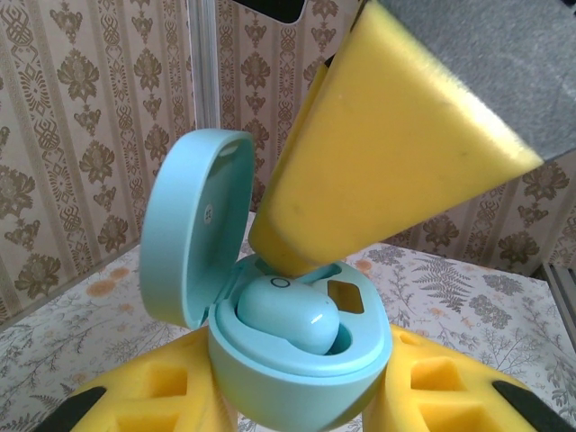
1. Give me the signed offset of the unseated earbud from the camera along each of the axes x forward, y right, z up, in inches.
(2.9, -0.1, -0.7)
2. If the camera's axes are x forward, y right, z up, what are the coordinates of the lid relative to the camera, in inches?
(3.6, -0.9, -0.4)
